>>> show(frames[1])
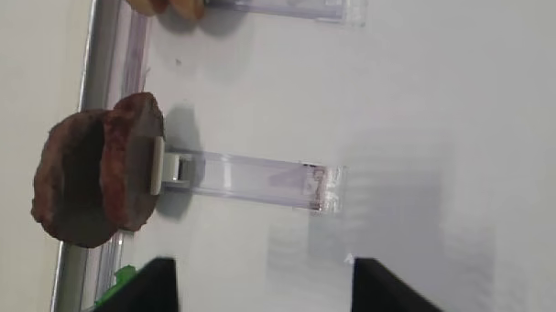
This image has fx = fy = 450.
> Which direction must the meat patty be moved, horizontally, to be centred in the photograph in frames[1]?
right
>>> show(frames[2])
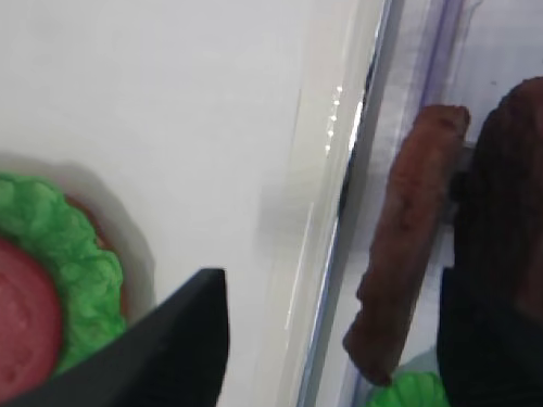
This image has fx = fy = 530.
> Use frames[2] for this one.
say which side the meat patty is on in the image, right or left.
right
